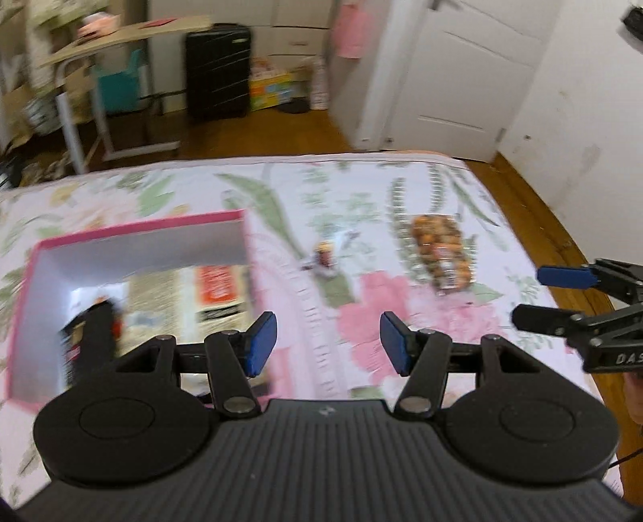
[request] Looking at this photo, what's the depth of the surface at column 482, row 14 (centimeters)? Digits only.
[reply] 93.5
[request] How far does the small wrapped snack at column 326, row 257 lie from the point of view of this shot (centimeters)? Digits only. Write 'absent' for anything that's not in the picture.
[reply] 39.7
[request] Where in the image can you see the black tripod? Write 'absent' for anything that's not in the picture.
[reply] absent
[request] At what distance from the camera does the surface at column 560, row 249 appear (centimeters)? Digits only.
[reply] 128.9
[request] How far into the scene is the floral bedspread at column 402, row 177, counting from the camera (centimeters)? Digits only. Write 'absent' for anything that's not in the picture.
[reply] 59.1
